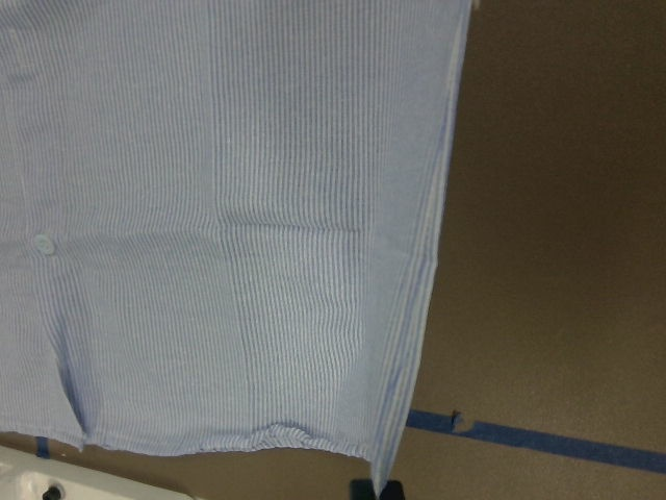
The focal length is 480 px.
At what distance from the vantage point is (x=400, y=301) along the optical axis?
0.18m

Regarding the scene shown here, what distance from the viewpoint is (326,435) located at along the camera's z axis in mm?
258

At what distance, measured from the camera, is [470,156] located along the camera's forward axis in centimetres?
21.2

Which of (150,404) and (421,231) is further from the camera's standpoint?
(150,404)

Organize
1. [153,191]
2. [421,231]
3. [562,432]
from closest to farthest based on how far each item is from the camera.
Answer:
[421,231] < [562,432] < [153,191]

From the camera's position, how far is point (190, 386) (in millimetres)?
274

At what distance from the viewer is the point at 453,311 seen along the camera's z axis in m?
0.23

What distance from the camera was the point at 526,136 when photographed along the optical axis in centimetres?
20.5

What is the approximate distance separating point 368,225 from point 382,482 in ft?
0.37

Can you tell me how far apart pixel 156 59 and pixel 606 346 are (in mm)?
253

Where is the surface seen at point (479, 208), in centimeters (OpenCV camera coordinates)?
(6.5, -1.8, 21.5)

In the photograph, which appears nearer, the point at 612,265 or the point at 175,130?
the point at 612,265

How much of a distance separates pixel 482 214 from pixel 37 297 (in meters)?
0.26

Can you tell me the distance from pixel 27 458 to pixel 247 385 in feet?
0.61

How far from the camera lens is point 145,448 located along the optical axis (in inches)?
11.57

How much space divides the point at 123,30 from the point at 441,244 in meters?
0.19

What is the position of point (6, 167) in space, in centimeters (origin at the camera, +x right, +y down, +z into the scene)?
(-19.1, -4.7, 27.9)

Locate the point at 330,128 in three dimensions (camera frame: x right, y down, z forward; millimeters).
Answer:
(-2, -55, 222)

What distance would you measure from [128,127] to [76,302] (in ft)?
0.36

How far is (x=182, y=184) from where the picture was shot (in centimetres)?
24.7

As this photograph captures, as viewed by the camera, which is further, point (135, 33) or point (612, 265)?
point (135, 33)

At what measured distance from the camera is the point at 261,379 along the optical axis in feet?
0.85

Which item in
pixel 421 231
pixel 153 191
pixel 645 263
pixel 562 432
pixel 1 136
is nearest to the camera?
pixel 421 231
